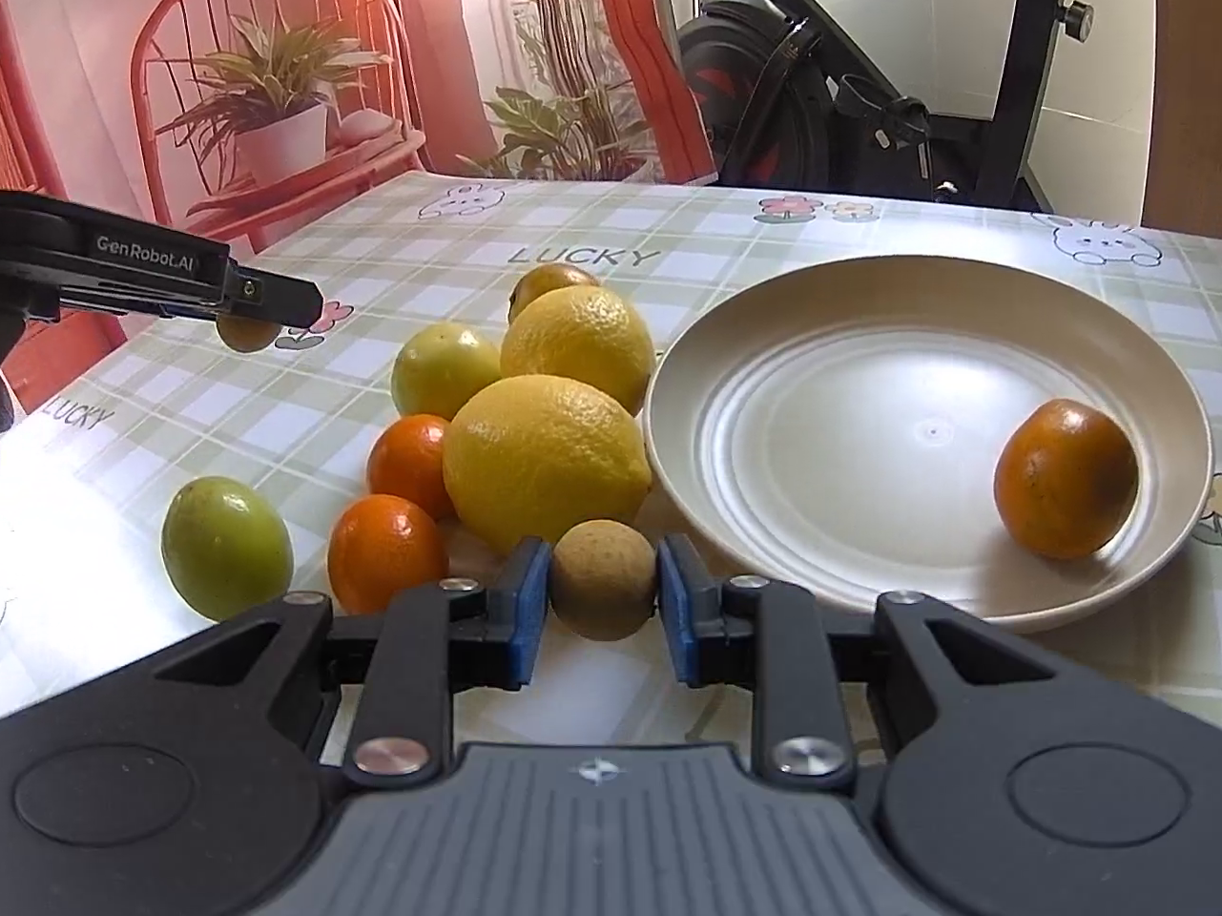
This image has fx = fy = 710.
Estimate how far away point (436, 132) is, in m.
1.04
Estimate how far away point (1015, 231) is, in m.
0.36
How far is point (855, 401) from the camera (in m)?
0.25
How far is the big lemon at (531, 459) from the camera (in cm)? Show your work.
True size ≈ 5.9 cm
Edge pixels: (444, 482), (640, 432)
Apparent size = √((640 − 444)² + (482 − 432)²) = 202 px
Depth = focal length × true size / apparent size = 710 × 5.9 / 202 = 20.7 cm
